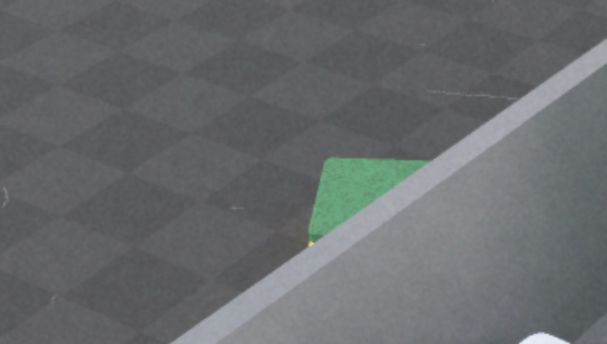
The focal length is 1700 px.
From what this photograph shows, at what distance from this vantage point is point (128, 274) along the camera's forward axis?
0.720 m

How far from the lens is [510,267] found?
0.598m

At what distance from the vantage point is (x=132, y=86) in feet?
2.824

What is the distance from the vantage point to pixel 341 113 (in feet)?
2.717

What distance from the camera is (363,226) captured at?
0.523m

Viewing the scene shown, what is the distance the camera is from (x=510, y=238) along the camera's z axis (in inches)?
23.27

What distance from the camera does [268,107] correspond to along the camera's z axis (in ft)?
2.746
